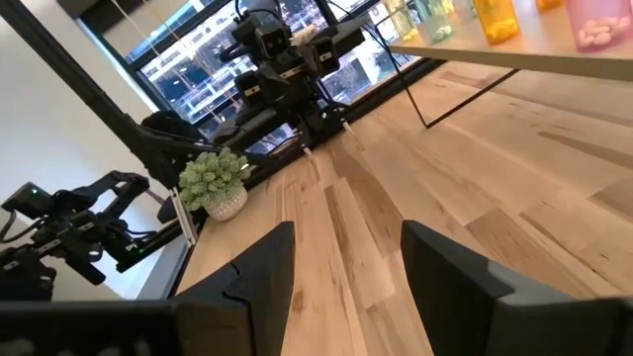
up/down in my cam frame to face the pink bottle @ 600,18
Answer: up
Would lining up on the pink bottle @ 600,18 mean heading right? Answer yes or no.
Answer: Yes
